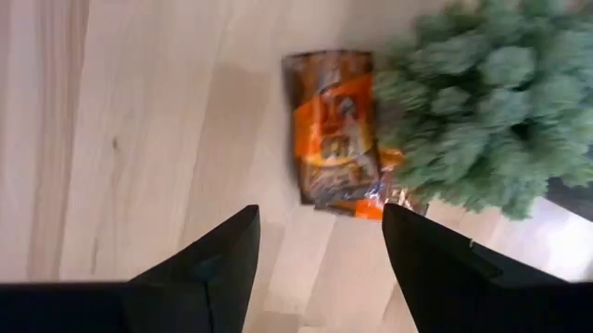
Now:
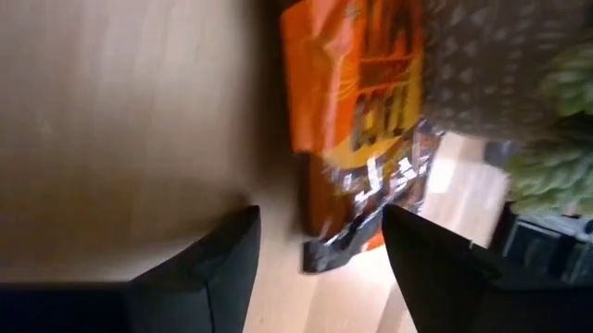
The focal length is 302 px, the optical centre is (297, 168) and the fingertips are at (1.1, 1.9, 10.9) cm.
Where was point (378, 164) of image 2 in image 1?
[343, 166]
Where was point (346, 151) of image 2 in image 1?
[318, 161]
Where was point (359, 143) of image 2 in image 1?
[328, 155]
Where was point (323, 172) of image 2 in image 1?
[308, 167]
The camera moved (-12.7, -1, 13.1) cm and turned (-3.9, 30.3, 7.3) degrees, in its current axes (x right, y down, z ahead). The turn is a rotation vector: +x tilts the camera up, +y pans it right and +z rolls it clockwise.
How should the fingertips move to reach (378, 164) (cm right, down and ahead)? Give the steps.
Match in image 1: (343, 166)
Lens distortion: small
Corrected for the turn = (343, 166) rotated by (3.9, -30.3, -7.3) degrees = (175, 149)
Shift in x = 175 - 378 = -203 px
Pixels from centre = 175 - 297 = -122 px
Depth = (focal length × move right - pixels from centre × move ahead) / shift = (302 × (-12.7) - (-122) × 13.1) / (-203) = (-3835.4 - (-1598.2)) / (-203) = -2237.2 / (-203) = 11.0 cm
Right of the camera = (x - centre x) × depth / focal length = (378 - 297) × 11.0 / 302 = 3.0 cm
Down from the camera = (y - centre y) × depth / focal length = (164 - 168) × 11.0 / 302 = -0.1 cm
Offset = (right, down, depth) - fingertips = (3.0, -0.1, 11.0) - (1.1, 1.9, 10.9) = (1.9, -2.0, 0.1) cm
Between the fingers? no
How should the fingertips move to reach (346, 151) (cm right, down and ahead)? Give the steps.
Match in image 1: (318, 161)
Lens distortion: small
Corrected for the turn = (318, 161) rotated by (3.9, -30.3, -7.3) degrees = (145, 146)
Shift in x = 145 - 346 = -201 px
Pixels from centre = 145 - 297 = -152 px
Depth = (focal length × move right - pixels from centre × move ahead) / shift = (302 × (-12.7) - (-152) × 13.1) / (-201) = (-3835.4 - (-1991.2)) / (-201) = -1844.2 / (-201) = 9.2 cm
Right of the camera = (x - centre x) × depth / focal length = (346 - 297) × 9.2 / 302 = 1.5 cm
Down from the camera = (y - centre y) × depth / focal length = (151 - 168) × 9.2 / 302 = -0.5 cm
Offset = (right, down, depth) - fingertips = (1.5, -0.5, 9.2) - (1.1, 1.9, 10.9) = (0.4, -2.4, -1.7) cm
Between the fingers? no
